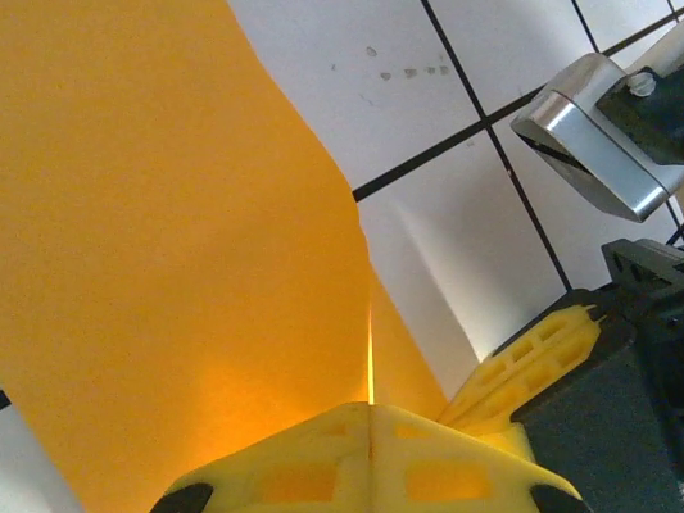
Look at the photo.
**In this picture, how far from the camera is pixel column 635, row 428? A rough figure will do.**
12 cm

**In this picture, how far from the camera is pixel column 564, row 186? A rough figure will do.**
22 cm

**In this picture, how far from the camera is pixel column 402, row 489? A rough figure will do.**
6 cm

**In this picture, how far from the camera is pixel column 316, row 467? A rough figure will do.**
7 cm

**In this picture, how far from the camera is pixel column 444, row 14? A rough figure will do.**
20 cm

